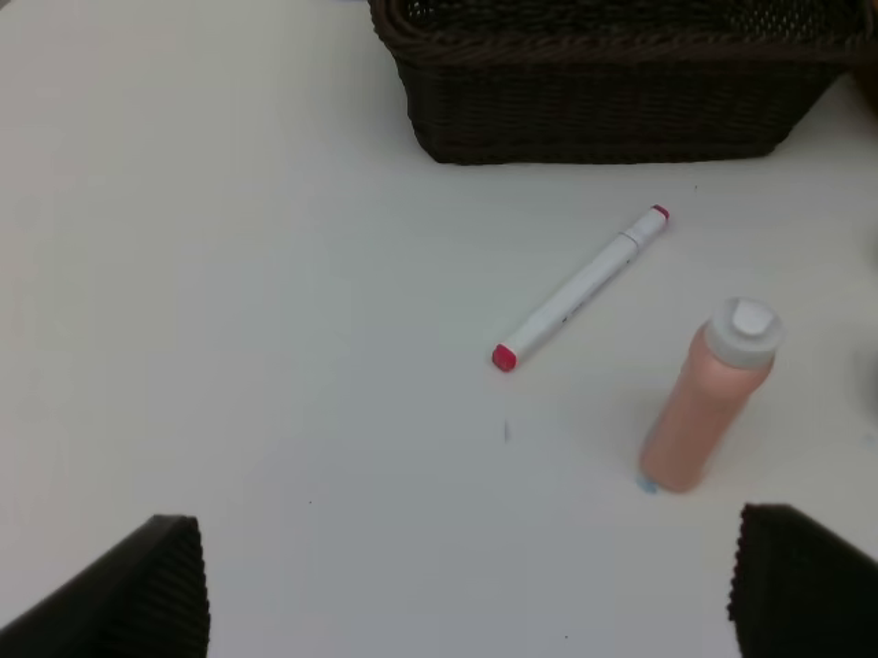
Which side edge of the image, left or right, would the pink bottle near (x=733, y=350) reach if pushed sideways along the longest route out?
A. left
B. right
A. left
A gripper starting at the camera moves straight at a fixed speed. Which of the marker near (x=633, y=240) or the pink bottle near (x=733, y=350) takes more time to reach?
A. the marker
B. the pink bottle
A. the marker
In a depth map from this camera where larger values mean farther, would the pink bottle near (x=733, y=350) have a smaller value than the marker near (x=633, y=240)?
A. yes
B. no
A. yes
